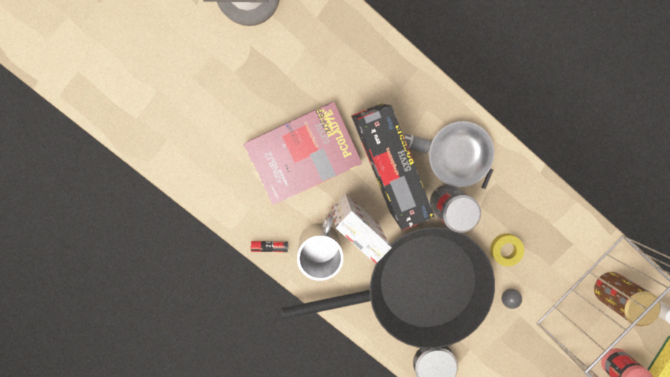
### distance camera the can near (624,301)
104 cm

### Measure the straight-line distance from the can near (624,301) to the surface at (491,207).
29 cm

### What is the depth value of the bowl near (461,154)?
109 cm

